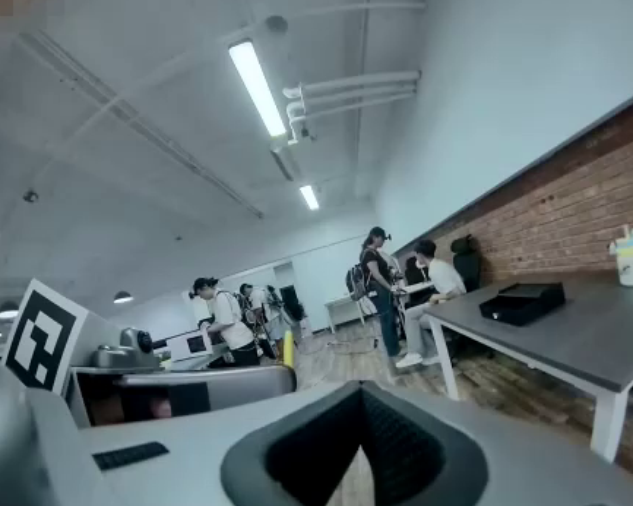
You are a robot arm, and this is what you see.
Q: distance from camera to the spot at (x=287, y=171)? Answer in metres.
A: 3.12
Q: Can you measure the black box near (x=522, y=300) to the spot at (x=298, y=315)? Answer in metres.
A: 5.12
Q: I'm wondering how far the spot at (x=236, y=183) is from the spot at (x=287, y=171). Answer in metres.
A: 1.37
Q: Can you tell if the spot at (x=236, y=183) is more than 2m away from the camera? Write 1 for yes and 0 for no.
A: 1
